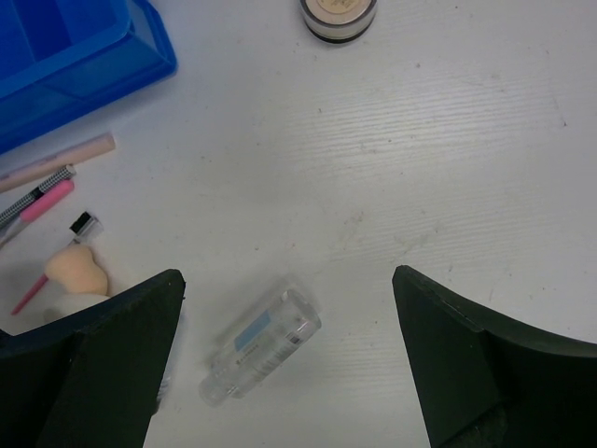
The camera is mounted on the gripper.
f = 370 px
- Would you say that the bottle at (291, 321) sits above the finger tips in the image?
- no
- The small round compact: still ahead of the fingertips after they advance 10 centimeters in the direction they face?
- yes
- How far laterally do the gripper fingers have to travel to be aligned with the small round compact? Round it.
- right 3 centimeters
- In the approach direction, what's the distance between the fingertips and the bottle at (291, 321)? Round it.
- 5 centimeters
